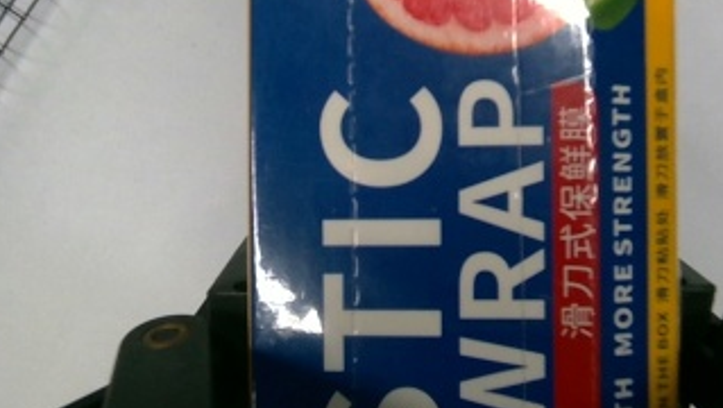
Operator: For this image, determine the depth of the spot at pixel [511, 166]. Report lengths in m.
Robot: From the lens, the spot at pixel [511, 166] is about 0.051 metres away.
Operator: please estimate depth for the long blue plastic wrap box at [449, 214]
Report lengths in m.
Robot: The distance between the lens and the long blue plastic wrap box at [449, 214] is 0.052 metres.
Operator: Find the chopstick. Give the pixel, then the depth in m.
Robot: I can't find the chopstick in this picture.
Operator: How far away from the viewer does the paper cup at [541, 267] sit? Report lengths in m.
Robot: No paper cup in view, so I can't say.
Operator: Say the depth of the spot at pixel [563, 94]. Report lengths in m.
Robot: The z-distance from the camera to the spot at pixel [563, 94] is 0.051 metres.
